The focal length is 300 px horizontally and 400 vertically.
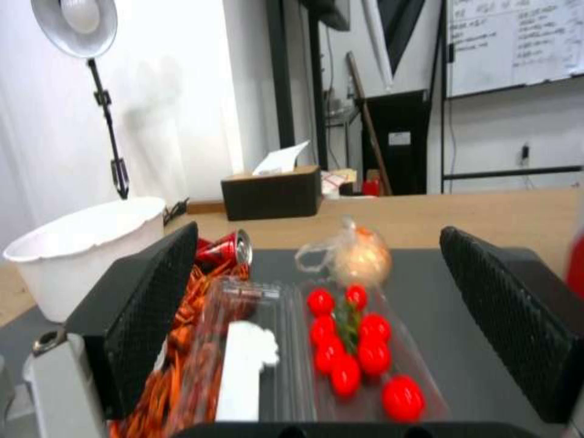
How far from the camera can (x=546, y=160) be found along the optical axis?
7.502 ft

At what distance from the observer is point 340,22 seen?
1.175 meters

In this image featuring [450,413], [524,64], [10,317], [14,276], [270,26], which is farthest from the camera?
[524,64]

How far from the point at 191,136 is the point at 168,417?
0.640 m

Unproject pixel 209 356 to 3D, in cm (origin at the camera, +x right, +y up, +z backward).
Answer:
(-8.4, -10.3, -29.6)

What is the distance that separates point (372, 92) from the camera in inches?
98.49

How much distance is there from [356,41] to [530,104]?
137.4cm

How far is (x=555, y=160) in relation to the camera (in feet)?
7.446

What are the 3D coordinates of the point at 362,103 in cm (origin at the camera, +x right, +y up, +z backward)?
(59.4, 73.8, -248.2)

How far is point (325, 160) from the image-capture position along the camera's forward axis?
1422 millimetres

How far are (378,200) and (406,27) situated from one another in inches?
26.94

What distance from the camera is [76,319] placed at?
74 millimetres

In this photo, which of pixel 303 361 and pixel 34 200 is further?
pixel 34 200

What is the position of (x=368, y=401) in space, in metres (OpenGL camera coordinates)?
(0.069, -0.122, -0.264)

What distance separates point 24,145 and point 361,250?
1.296m

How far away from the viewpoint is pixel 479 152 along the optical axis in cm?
241.8

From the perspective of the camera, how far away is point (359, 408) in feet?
0.850

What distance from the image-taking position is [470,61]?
204.9 centimetres

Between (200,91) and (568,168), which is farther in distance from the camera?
(568,168)

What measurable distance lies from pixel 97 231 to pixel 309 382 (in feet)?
1.730

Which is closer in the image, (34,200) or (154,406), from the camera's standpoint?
(154,406)

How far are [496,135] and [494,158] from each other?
0.139m

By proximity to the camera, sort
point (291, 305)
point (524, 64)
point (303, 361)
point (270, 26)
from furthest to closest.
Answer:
point (524, 64) → point (270, 26) → point (291, 305) → point (303, 361)
